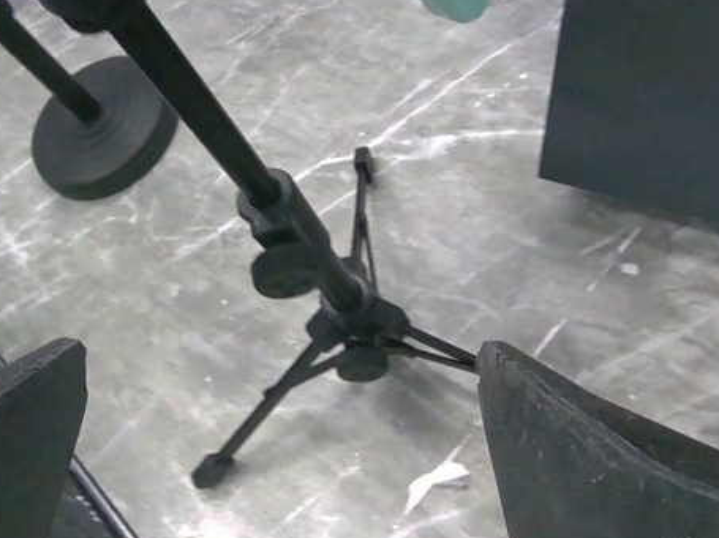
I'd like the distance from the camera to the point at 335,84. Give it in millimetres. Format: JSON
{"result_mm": 424}
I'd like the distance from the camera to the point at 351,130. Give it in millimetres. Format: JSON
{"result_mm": 406}
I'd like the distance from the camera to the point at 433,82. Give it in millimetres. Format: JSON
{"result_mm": 404}
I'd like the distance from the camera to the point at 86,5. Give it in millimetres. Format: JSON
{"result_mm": 124}
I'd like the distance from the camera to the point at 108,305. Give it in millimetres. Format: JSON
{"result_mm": 402}
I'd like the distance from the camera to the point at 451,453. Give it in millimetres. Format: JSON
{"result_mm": 316}
